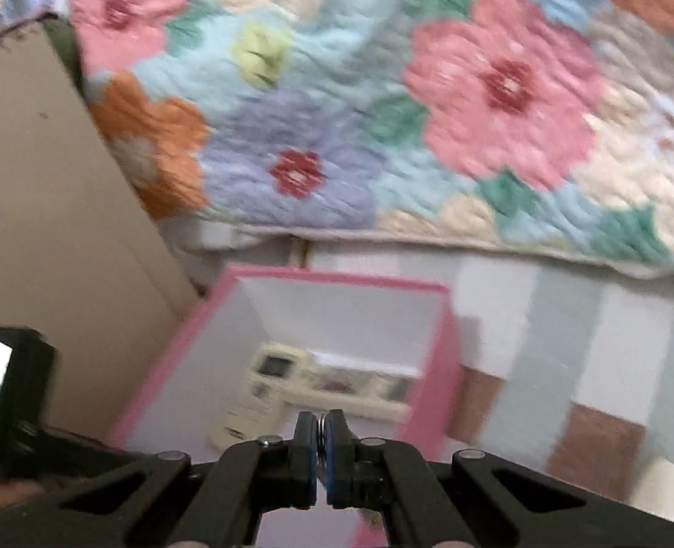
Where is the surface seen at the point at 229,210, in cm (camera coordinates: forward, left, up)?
(41.1, 10.0, 6.0)

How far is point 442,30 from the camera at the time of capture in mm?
303

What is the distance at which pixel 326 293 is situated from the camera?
371mm

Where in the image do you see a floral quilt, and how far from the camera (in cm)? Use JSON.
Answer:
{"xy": [446, 82], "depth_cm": 32.3}

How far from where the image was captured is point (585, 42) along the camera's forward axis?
0.23 metres

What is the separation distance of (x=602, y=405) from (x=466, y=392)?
0.12 metres

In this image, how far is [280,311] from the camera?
0.42 meters

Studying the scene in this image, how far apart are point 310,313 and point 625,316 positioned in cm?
28.0

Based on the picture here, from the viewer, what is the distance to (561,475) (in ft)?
0.91

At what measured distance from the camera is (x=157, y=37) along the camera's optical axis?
13.73 inches

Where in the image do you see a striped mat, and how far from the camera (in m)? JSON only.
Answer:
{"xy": [628, 325], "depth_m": 0.323}

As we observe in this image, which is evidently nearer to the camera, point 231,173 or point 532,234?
point 532,234

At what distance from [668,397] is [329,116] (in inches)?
14.25

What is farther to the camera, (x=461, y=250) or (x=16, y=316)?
(x=461, y=250)

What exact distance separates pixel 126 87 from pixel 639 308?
49.4 centimetres

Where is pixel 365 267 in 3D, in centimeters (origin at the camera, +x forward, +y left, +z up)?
(44.8, -2.8, 0.6)

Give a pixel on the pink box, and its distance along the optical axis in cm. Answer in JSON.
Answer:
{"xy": [312, 287], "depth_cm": 37.3}

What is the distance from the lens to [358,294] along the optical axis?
35.5cm

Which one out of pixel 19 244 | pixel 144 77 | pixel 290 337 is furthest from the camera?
pixel 290 337

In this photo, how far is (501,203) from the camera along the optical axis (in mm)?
336
